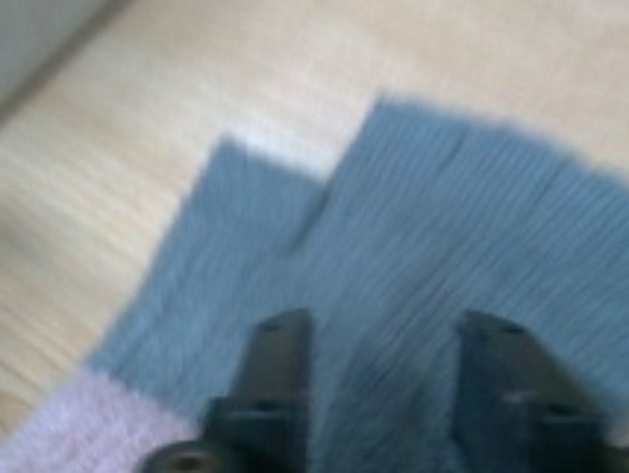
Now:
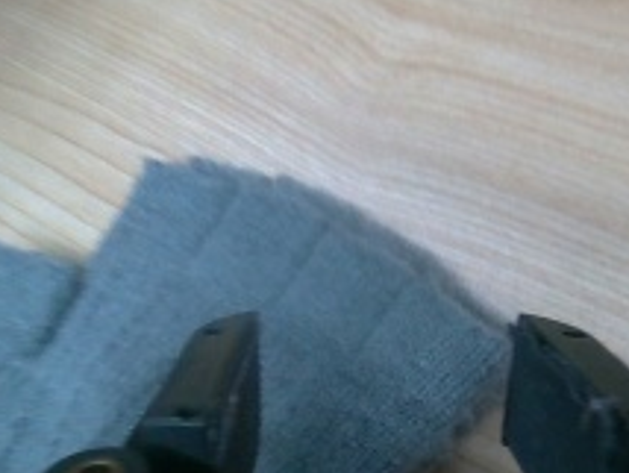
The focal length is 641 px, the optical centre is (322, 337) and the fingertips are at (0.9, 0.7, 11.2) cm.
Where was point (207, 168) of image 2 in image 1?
[428, 113]
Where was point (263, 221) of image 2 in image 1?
[498, 156]
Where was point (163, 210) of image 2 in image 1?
[396, 142]
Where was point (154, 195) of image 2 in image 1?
[383, 130]
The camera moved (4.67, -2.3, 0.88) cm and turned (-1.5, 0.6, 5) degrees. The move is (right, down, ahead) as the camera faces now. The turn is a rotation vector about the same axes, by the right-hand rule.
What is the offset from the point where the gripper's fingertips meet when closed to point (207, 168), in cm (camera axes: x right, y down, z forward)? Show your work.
Same point in image 1: (428, 113)
Lens distortion: small
With the camera's turn undone = (428, 113) rotated by (1.5, -0.6, -5) degrees = (401, 86)
Shift in x = 401 − 207 = 194 px
Pixels from centre = 401 − 322 = 79 px
Depth = (focal length × move right − pixels from centre × move ahead) / shift = (641 × 4.67 − 79 × 0.88) / 194 = (2993.47 − 69.52) / 194 = 2923.95 / 194 = 15.1 cm
Right of the camera = (x − centre x) × depth / focal length = (207 − 322) × 15.1 / 641 = -2.7 cm
Down from the camera = (y − centre y) × depth / focal length = (168 − 337) × 15.1 / 641 = -4.0 cm
Offset = (right, down, depth) − fingertips = (-2.7, -4.0, 15.1) − (0.9, 0.7, 11.2) = (-3.6, -4.7, 3.9) cm
Would closing now pinch that exact spot? no
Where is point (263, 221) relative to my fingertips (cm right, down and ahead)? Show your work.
Same point in image 1: (498, 156)
Lens distortion: small
With the camera's turn undone = (498, 156) rotated by (1.5, -0.6, -5) degrees = (475, 124)
Shift in x = 475 − 263 = 212 px
Pixels from centre = 475 − 322 = 153 px
Depth = (focal length × move right − pixels from centre × move ahead) / shift = (641 × 4.67 − 153 × 0.88) / 212 = (2993.47 − 134.64) / 212 = 2858.83 / 212 = 13.5 cm
Right of the camera = (x − centre x) × depth / focal length = (263 − 322) × 13.5 / 641 = -1.2 cm
Down from the camera = (y − centre y) × depth / focal length = (221 − 337) × 13.5 / 641 = -2.4 cm
Offset = (right, down, depth) − fingertips = (-1.2, -2.4, 13.5) − (0.9, 0.7, 11.2) = (-2.1, -3.1, 2.3) cm
Would closing now pinch that exact spot? no
